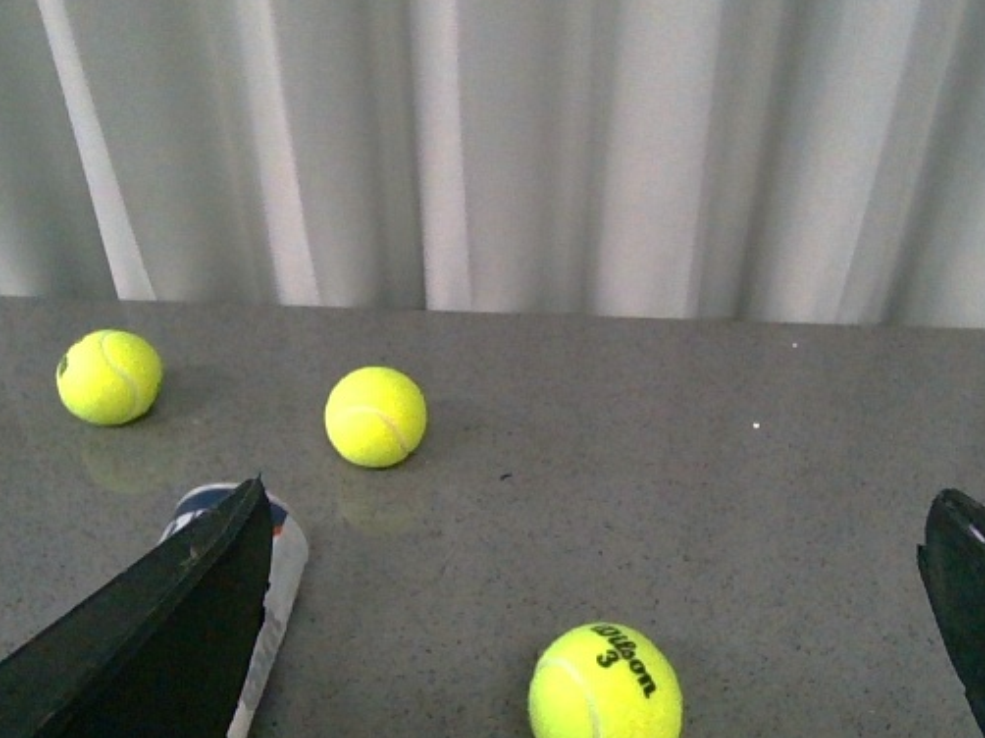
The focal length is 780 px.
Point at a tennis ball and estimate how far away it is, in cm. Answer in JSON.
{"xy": [603, 705], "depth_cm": 31.6}
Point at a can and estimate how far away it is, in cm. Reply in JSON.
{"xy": [289, 562], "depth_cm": 44.1}
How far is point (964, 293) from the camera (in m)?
0.72
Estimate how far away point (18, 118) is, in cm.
67.8
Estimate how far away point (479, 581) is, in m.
0.45
